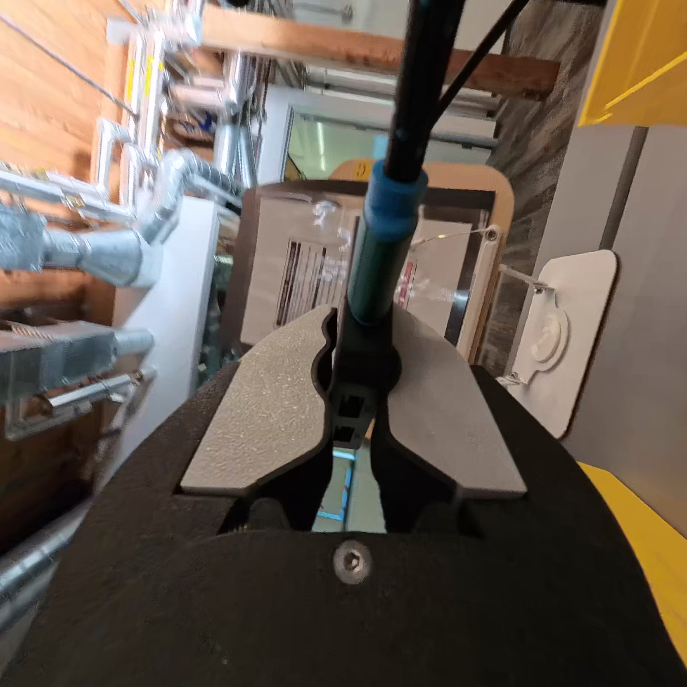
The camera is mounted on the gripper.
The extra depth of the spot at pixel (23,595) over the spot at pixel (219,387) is 207 centimeters.
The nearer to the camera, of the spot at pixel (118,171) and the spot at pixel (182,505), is the spot at pixel (182,505).
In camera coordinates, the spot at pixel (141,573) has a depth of 5 centimeters.
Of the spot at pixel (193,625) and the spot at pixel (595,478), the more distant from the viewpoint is the spot at pixel (595,478).
